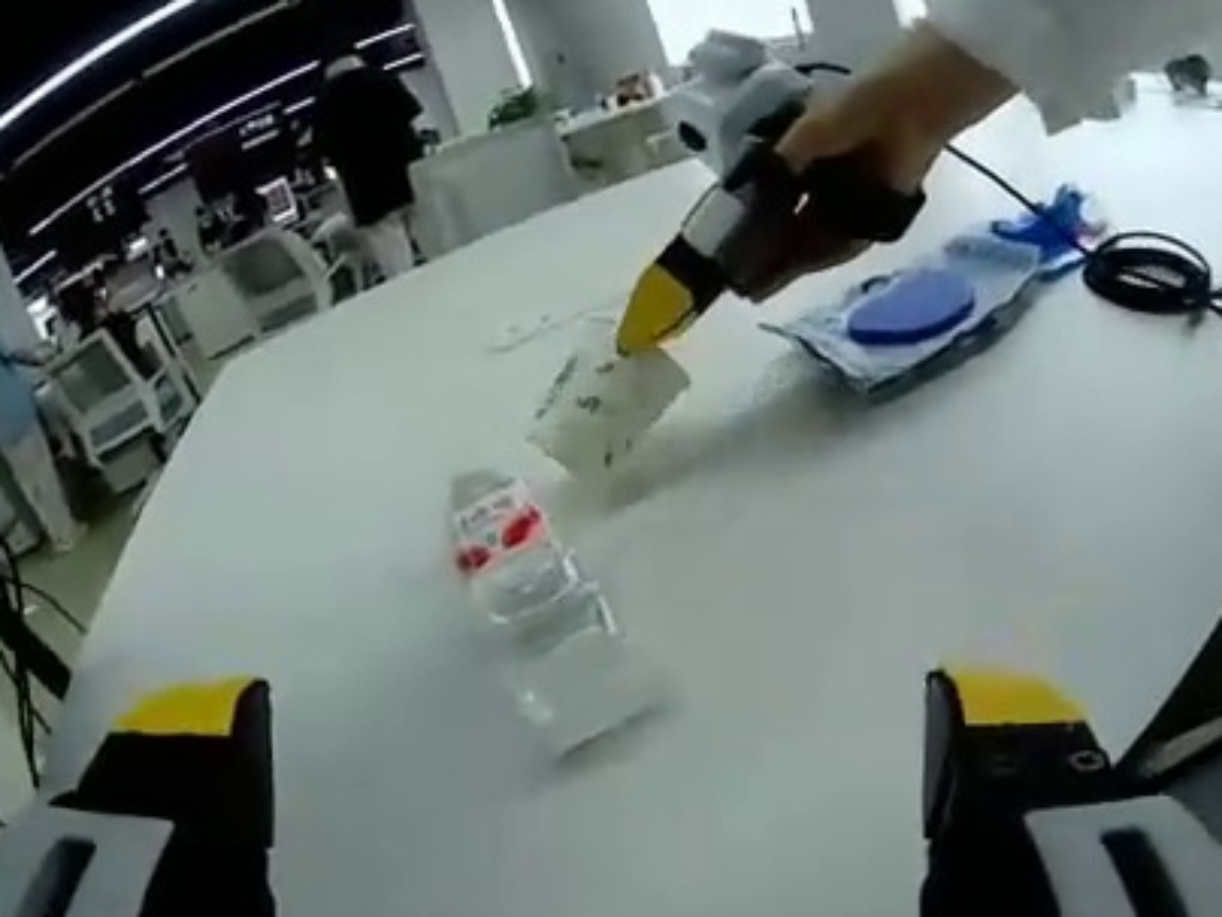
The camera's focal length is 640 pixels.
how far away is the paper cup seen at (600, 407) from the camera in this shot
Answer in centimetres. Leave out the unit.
35.2
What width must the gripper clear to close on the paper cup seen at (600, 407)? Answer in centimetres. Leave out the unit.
7.8
